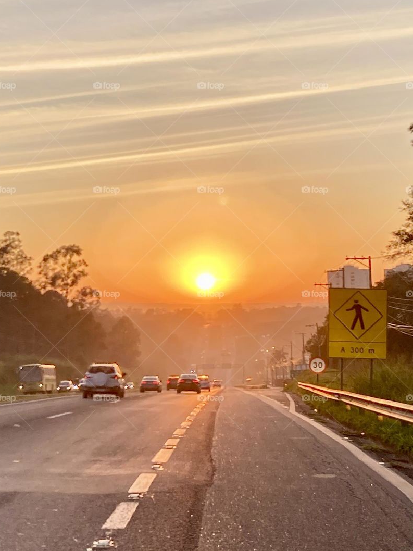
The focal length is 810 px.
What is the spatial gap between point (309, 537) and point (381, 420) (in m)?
11.0

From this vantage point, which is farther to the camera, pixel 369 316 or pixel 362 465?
pixel 369 316

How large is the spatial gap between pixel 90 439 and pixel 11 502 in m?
7.07

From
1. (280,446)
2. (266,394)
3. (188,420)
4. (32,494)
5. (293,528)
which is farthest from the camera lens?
(266,394)

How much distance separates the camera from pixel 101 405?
2930 centimetres

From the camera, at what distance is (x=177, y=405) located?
30099 mm

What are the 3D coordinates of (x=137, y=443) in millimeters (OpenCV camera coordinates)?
(-1234, 2992, 14381)

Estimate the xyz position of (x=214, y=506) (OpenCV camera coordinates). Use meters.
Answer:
(0.08, 2.29, 8.04)

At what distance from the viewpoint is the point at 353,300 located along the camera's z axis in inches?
1111

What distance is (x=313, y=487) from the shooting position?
943cm

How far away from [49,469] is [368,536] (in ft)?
17.0

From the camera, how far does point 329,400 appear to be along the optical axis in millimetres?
28178

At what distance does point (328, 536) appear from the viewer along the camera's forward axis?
22.3 ft

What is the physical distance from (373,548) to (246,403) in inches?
1056

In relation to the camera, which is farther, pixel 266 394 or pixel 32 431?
pixel 266 394

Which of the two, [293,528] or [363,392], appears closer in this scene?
[293,528]

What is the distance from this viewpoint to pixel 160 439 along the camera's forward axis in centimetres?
1525

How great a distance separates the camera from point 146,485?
9345 millimetres

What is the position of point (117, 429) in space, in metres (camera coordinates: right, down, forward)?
(-1.92, 3.34, 17.49)

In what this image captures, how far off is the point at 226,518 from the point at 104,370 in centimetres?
3415

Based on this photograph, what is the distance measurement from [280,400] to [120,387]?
26.9ft

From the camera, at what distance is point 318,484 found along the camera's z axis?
31.7ft

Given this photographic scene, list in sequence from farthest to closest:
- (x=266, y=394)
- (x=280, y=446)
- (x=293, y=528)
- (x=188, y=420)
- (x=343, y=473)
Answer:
(x=266, y=394), (x=188, y=420), (x=280, y=446), (x=343, y=473), (x=293, y=528)
